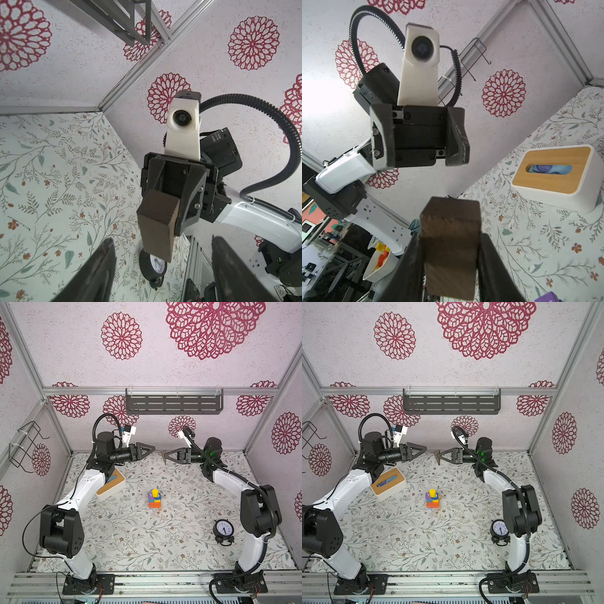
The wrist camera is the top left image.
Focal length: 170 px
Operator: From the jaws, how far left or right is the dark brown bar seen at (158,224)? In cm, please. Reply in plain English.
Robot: Measured left/right from the fingertips, the dark brown bar seen at (158,224) sits 0.5 cm to the left.
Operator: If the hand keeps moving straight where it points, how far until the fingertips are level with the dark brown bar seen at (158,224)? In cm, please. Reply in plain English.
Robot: The forward offset of the dark brown bar seen at (158,224) from the gripper's fingertips along the gripper's pointing direction is 3.6 cm.
